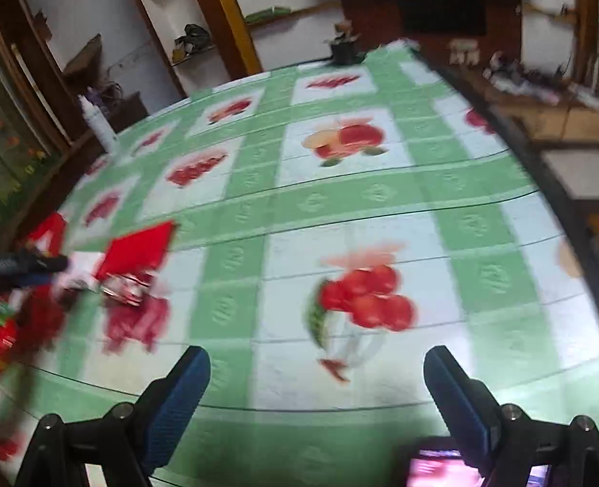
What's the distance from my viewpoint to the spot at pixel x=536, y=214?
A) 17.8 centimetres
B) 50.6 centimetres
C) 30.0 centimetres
A

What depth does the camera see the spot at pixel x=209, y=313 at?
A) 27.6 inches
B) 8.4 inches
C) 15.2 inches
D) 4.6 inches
B

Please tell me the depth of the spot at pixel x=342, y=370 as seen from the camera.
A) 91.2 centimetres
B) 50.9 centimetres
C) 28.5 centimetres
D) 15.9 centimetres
D

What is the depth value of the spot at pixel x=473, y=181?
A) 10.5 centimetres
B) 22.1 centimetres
B

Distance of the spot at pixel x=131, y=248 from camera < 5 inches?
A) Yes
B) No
B

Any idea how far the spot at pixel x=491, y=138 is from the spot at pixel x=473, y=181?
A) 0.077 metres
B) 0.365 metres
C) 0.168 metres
A

